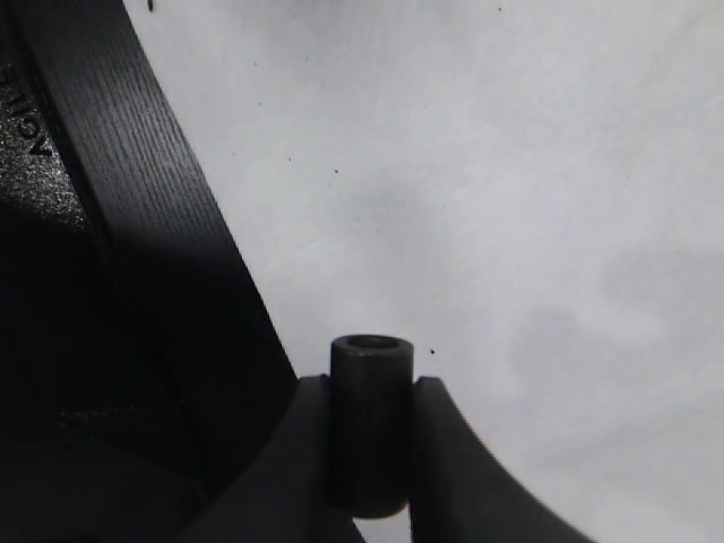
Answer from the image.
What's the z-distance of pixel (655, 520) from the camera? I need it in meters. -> about 0.284 m
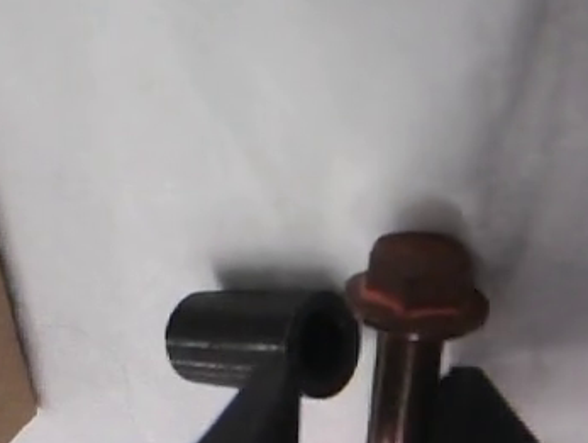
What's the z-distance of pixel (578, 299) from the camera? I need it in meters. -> about 0.110 m
